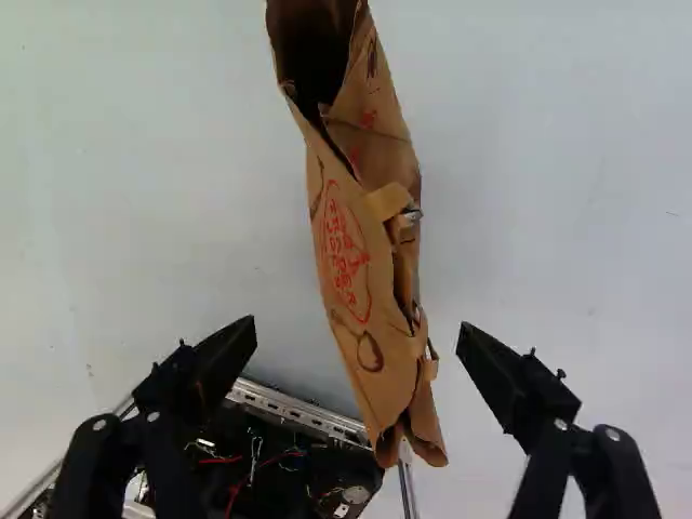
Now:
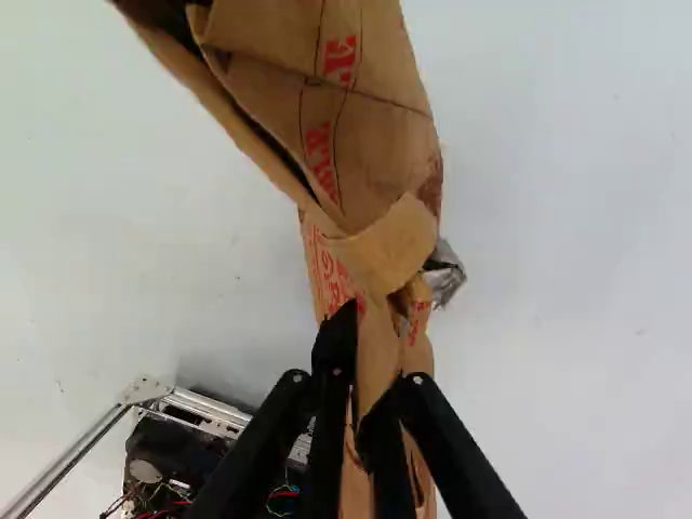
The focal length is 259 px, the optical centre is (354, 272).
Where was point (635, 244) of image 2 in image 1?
[578, 240]
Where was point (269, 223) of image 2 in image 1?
[285, 223]
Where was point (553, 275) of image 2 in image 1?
[513, 265]
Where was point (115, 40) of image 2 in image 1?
[165, 76]
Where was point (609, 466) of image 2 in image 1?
hidden
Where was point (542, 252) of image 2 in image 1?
[504, 246]
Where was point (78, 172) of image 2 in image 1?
[127, 180]
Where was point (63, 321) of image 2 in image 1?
[100, 308]
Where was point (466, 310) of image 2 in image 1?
[445, 295]
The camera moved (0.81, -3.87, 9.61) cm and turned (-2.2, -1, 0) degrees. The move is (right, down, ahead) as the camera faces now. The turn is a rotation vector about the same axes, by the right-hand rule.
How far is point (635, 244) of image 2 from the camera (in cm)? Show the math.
Same point in image 1: (578, 240)
Lens distortion: too large to triangulate
Estimated depth ≈ 39.0 cm
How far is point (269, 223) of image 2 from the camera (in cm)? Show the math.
Same point in image 1: (285, 223)
Lens distortion: small
Without the rotation = (285, 223) rotated by (2.2, 1, 0) degrees = (289, 213)
Shift in x = 289 − 269 = 20 px
Pixels from centre = 289 − 354 = -65 px
Depth = (focal length × move right − pixels from centre × move ahead) / shift = (259 × 0.81 − (-65) × 9.61) / 20 = (209.79 − (-624.65)) / 20 = 834.44 / 20 = 41.7 cm
